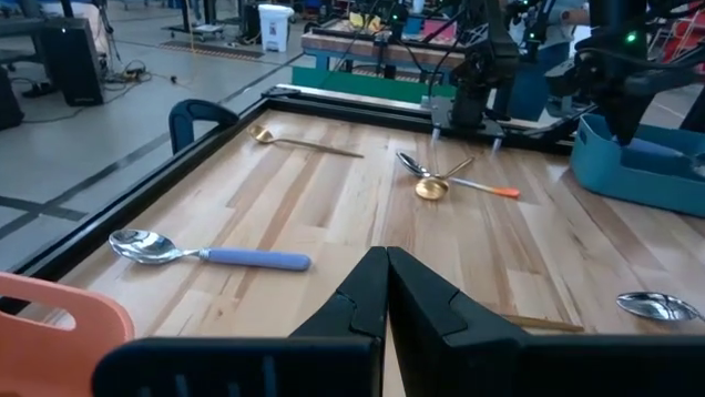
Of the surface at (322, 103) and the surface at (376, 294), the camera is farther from the surface at (322, 103).
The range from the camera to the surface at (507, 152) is 61.0 centimeters.
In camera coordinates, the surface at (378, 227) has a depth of 38.2 centimeters.
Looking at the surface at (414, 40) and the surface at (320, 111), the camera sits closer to the surface at (320, 111).
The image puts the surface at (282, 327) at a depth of 25.9 centimeters.
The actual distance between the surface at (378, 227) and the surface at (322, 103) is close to 36.5 centimeters.
